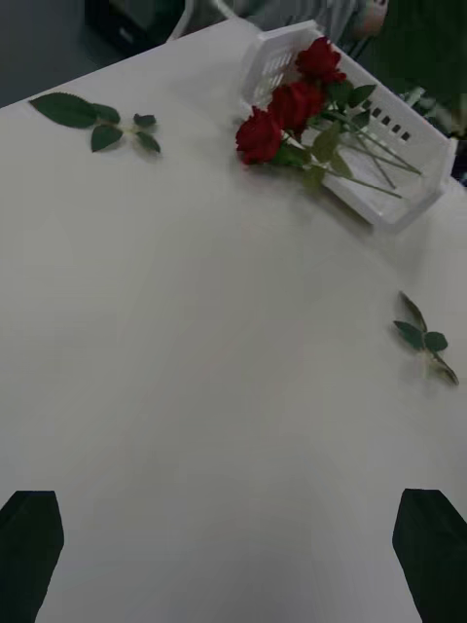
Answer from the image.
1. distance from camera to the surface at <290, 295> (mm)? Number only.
479
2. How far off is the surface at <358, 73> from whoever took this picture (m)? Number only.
0.724
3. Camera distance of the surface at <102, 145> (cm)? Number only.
46.9
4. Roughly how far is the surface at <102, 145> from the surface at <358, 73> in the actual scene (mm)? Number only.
539
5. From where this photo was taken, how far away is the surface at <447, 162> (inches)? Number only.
25.0
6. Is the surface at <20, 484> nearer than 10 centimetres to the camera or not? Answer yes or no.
No
